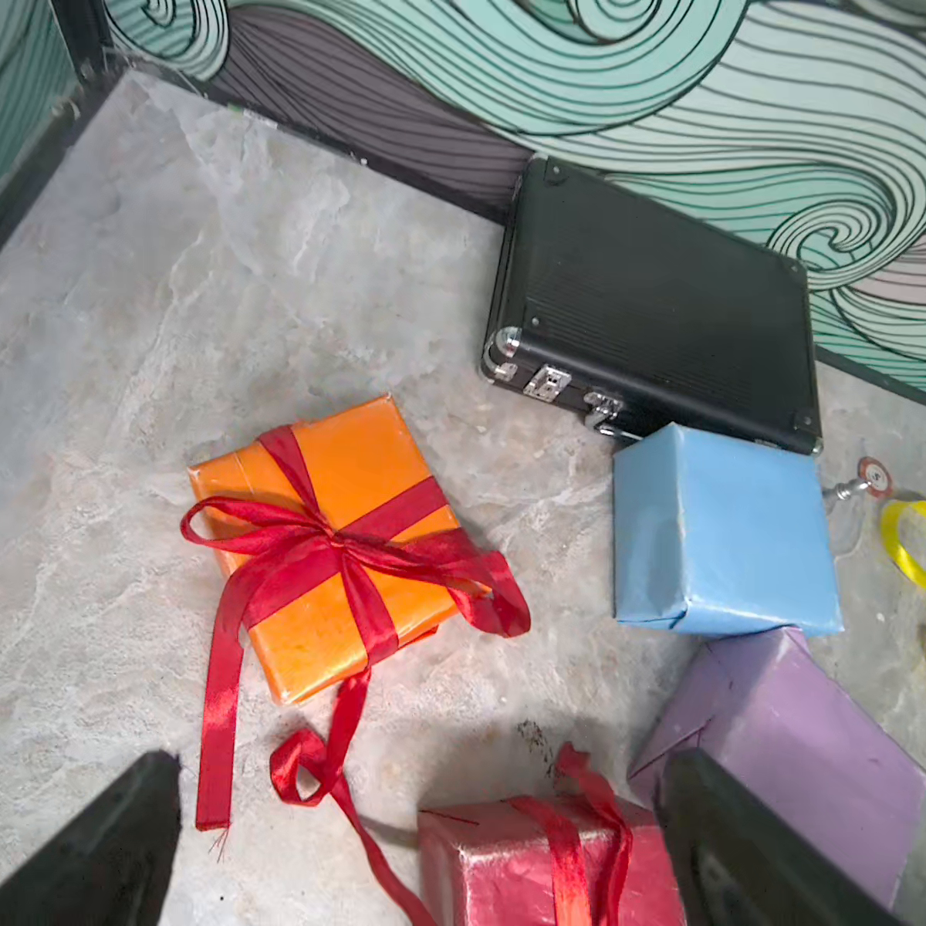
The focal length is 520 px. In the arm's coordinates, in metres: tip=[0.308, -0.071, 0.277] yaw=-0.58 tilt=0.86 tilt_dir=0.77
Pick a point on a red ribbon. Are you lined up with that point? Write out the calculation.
Red ribbon: at (294, 548)
Where the gripper would land if lowered vertically: (319, 707)
Error right in the image ≈ -0.025 m
Error up in the image ≈ 0.080 m
Image right, in the arm's axes = (cos(yaw), sin(yaw)) = (cos(-0.58), sin(-0.58)) = (0.836, -0.548)
Image up, in the arm's axes = (-sin(yaw), cos(yaw)) = (0.548, 0.836)
Move = error right × image right + error up × image up = -0.025 × (0.836, -0.548) + 0.080 × (0.548, 0.836) = (0.023, 0.081) m
New position = tip + move = (0.308, -0.071) + (0.023, 0.081) = (0.331, 0.010) m
Length of the move = √(0.023² + 0.081²) = 0.084 m
Lined up (within 0.02 m)? 0.084 ≥ 0.02, so no
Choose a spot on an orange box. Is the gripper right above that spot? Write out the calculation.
Orange box: at (361, 451)
Where the gripper would land if lowered vertically: (319, 707)
Error right in the image ≈ 0.011 m
Error up in the image ≈ 0.140 m
Image right, in the arm's axes = (cos(yaw), sin(yaw)) = (cos(-0.58), sin(-0.58)) = (0.836, -0.548)
Image up, in the arm's axes = (-sin(yaw), cos(yaw)) = (0.548, 0.836)
Move = error right × image right + error up × image up = 0.011 × (0.836, -0.548) + 0.140 × (0.548, 0.836) = (0.086, 0.111) m
New position = tip + move = (0.308, -0.071) + (0.086, 0.111) = (0.394, 0.040) m
Length of the move = √(0.086² + 0.111²) = 0.140 m
Lined up (within 0.02 m)? 0.140 ≥ 0.02, so no
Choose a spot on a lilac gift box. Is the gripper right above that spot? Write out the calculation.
Lilac gift box: at (757, 708)
Where the gripper would land if lowered vertically: (319, 707)
Error right in the image ≈ 0.270 m
Error up in the image ≈ -0.001 m
Image right, in the arm's axes = (cos(yaw), sin(yaw)) = (cos(-0.58), sin(-0.58)) = (0.836, -0.548)
Image up, in the arm's axes = (-sin(yaw), cos(yaw)) = (0.548, 0.836)
Move = error right × image right + error up × image up = 0.270 × (0.836, -0.548) + (-0.001) × (0.548, 0.836) = (0.225, -0.149) m
New position = tip + move = (0.308, -0.071) + (0.225, -0.149) = (0.533, -0.220) m
Length of the move = √(0.225² + (-0.149)²) = 0.270 m
Lined up (within 0.02 m)? 0.270 ≥ 0.02, so no
